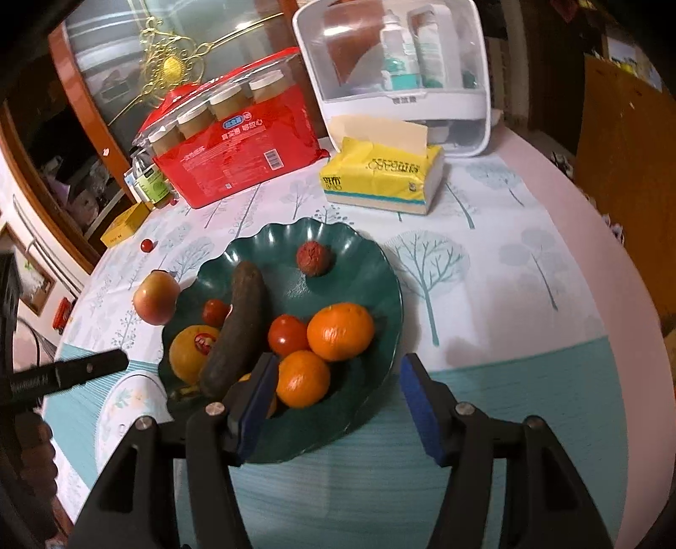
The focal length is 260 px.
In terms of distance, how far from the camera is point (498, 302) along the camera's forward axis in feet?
0.622

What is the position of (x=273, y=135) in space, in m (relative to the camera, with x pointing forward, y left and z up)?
(0.354, 0.108, 0.251)

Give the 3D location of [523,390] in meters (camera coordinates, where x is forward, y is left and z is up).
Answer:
(0.144, -0.134, -0.072)

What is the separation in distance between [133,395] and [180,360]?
15.1 centimetres

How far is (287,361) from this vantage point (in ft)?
0.551

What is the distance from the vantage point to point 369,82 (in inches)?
13.15

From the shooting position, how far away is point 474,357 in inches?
6.73

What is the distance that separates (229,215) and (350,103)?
0.852 ft

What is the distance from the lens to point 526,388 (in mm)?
143

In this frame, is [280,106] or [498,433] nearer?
[498,433]

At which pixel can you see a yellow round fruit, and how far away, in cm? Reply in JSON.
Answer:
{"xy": [188, 353], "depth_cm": 17.8}

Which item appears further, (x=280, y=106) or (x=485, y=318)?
(x=280, y=106)

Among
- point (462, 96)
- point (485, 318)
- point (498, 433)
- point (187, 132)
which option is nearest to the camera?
point (498, 433)

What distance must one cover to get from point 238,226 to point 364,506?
1.231ft

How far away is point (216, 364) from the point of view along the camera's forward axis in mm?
171

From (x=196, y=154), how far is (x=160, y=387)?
364 mm

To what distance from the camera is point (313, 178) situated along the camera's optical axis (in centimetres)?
38.8

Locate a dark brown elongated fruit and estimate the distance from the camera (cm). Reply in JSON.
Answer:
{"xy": [237, 325], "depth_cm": 19.0}

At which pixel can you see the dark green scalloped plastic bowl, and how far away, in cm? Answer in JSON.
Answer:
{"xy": [380, 270], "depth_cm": 21.3}

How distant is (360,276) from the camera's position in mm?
226
